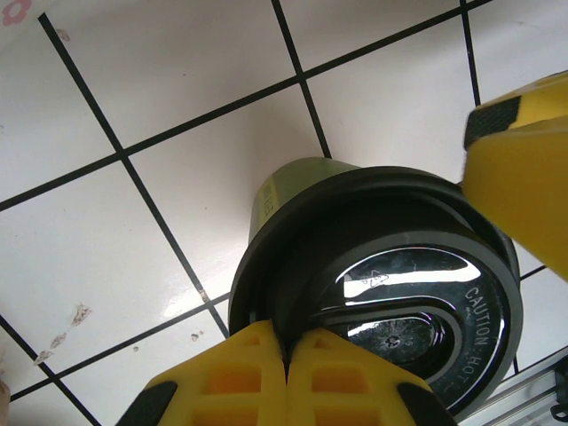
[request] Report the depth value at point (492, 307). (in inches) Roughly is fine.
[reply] It's 4 inches away.
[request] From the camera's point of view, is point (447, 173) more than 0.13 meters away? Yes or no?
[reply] yes
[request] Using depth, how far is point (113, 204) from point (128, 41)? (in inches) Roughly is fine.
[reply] About 3 inches.
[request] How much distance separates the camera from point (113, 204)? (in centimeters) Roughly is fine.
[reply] It's roughly 18 centimeters from the lens.
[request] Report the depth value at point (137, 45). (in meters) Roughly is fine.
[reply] About 0.16 meters.
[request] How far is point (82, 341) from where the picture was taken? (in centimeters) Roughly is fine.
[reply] Roughly 20 centimeters.
